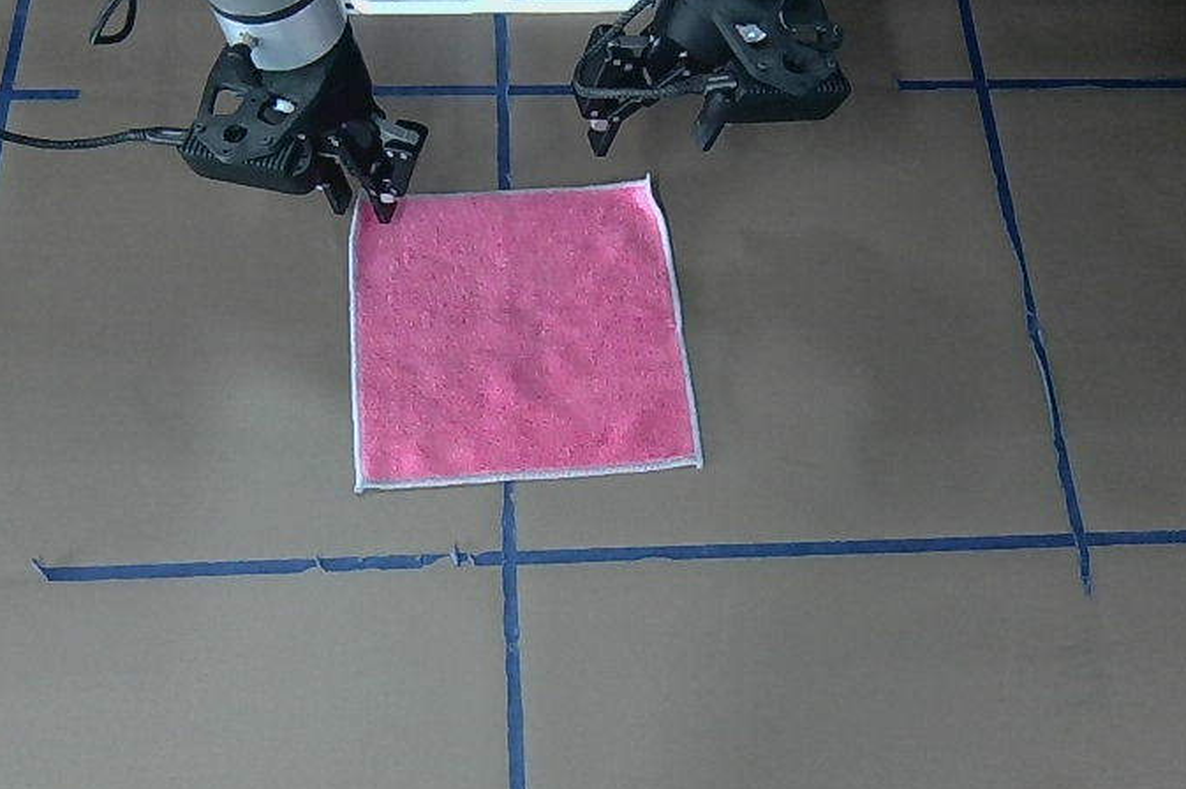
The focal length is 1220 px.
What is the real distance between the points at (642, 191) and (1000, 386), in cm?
31.0
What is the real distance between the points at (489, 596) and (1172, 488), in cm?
49.7
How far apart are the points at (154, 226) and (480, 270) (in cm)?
25.2
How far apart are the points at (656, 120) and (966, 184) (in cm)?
25.5
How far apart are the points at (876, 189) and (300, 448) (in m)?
0.49
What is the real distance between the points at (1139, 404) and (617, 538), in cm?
40.5
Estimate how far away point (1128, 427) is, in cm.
89.5
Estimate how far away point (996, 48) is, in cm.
103.7
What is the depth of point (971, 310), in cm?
93.0
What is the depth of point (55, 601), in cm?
81.0
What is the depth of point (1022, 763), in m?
0.79
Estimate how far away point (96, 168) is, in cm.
94.7
